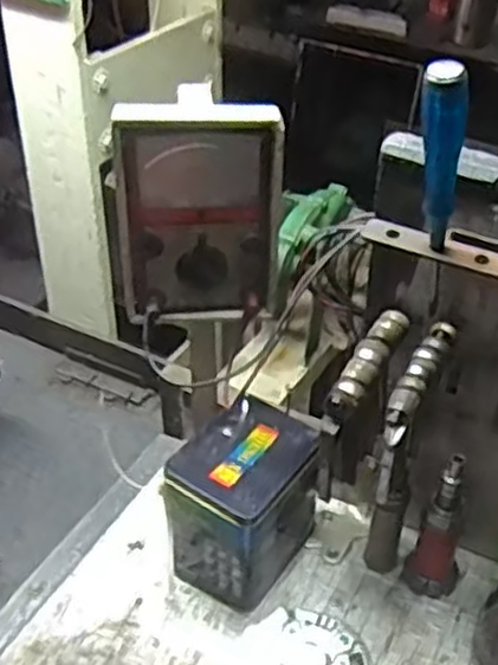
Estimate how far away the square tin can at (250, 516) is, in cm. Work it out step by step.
Edge pixels: (243, 398), (243, 611)
True span ≈ 19.5 cm
Apparent span = 611 − 398 = 213 px
Focal length ≈ 820 px
Distance from the camera = focal length × true span ÷ apparent span = 820 × 19.5 ÷ 213 = 75.1 cm
